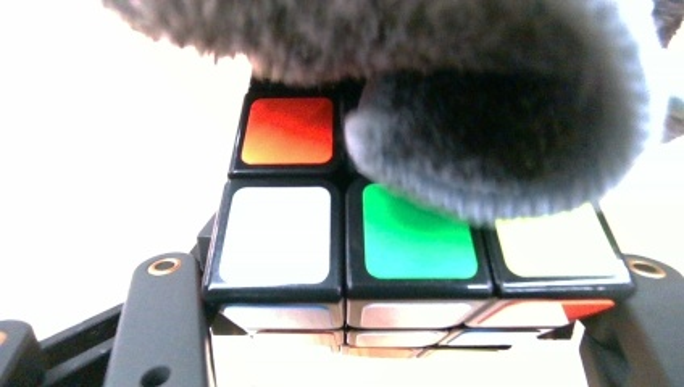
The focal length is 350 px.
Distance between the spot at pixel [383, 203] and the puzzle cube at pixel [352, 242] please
Approx. 1.0 cm
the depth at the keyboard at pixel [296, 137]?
Not in this picture
